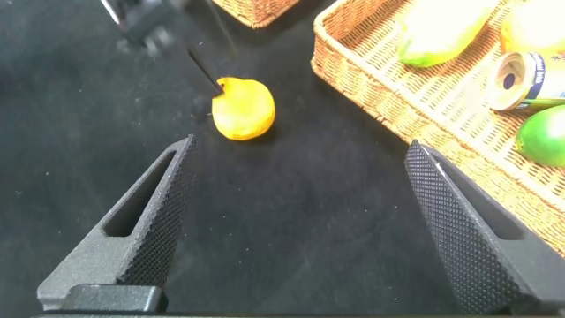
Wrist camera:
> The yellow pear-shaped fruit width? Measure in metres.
0.072m
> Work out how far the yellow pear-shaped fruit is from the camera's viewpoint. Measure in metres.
0.321m
